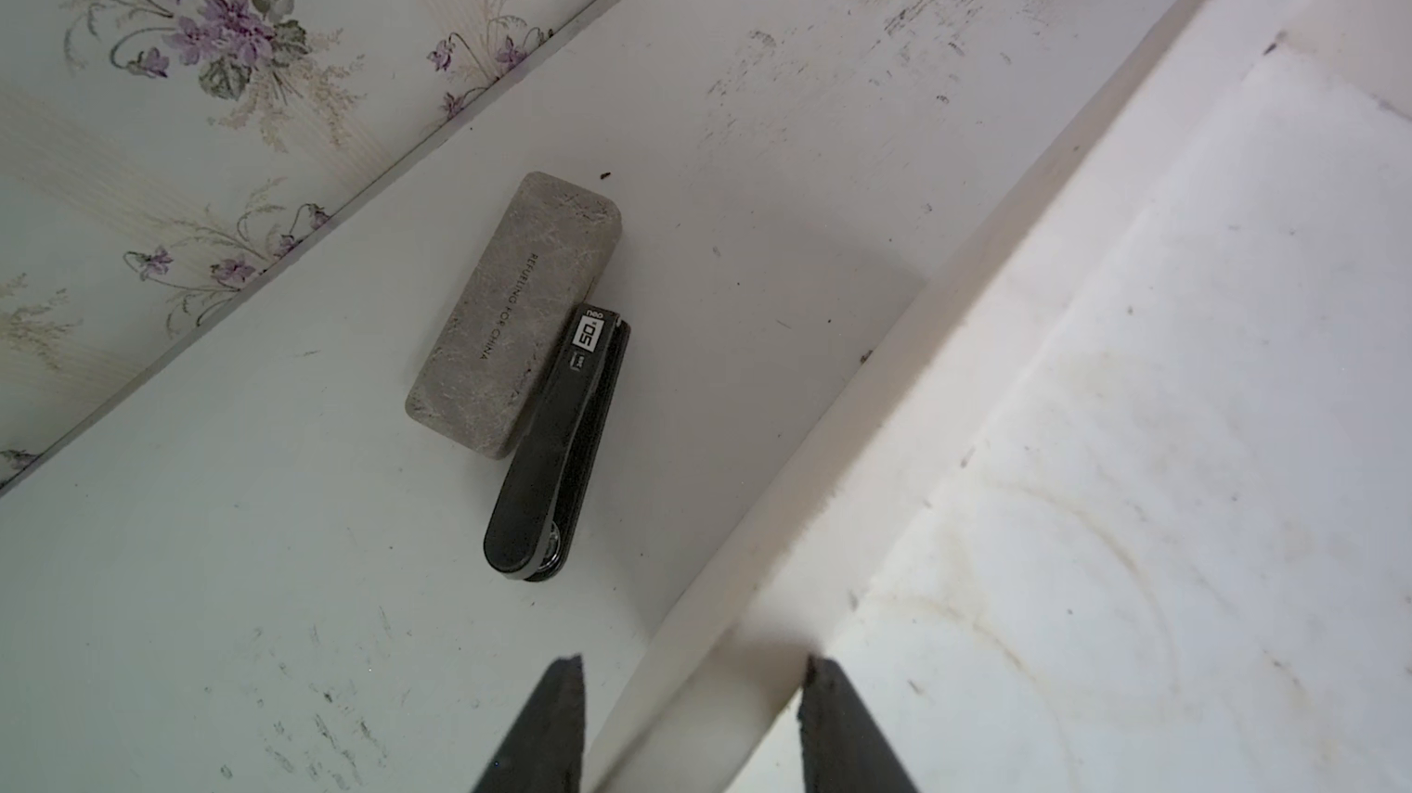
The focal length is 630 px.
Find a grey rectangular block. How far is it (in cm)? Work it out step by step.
Location: (545, 259)
Edges: (451, 438), (579, 188)
Span in pixels = √((579 - 451)² + (438 - 188)²) = 281 px
Real span ≈ 15.8 cm
Depth = focal length × real span / span in pixels = 630 × 15.8 / 281 = 35.4 cm
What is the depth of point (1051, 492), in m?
0.132
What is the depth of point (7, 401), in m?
0.377
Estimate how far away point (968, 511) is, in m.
0.132
